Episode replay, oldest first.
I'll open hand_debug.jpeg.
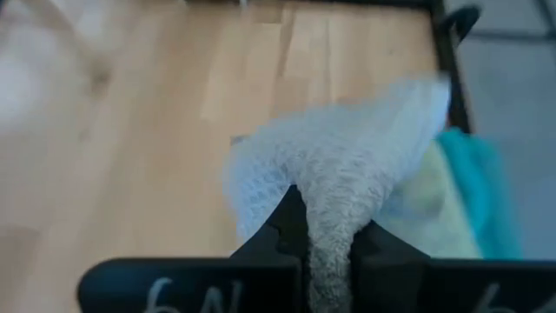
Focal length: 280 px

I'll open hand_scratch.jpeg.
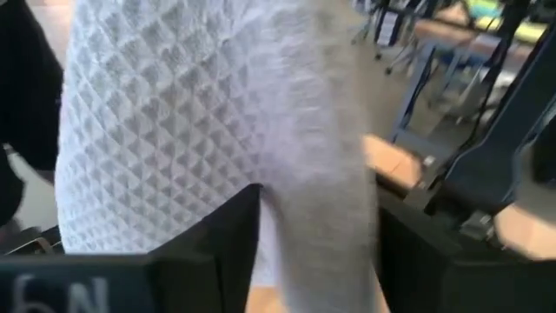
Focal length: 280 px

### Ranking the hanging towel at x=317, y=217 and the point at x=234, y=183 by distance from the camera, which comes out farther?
point at x=234, y=183

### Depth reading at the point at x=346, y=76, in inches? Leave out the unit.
3.1

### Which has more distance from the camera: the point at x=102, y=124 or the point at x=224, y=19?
point at x=102, y=124

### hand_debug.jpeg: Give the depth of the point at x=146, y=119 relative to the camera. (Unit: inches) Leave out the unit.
15.1

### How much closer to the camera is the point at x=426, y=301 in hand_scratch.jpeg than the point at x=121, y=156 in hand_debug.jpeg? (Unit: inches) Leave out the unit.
11.6

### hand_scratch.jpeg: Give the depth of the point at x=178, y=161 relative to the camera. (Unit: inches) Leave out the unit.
4.5

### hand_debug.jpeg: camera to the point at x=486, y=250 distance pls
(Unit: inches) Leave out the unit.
9.8

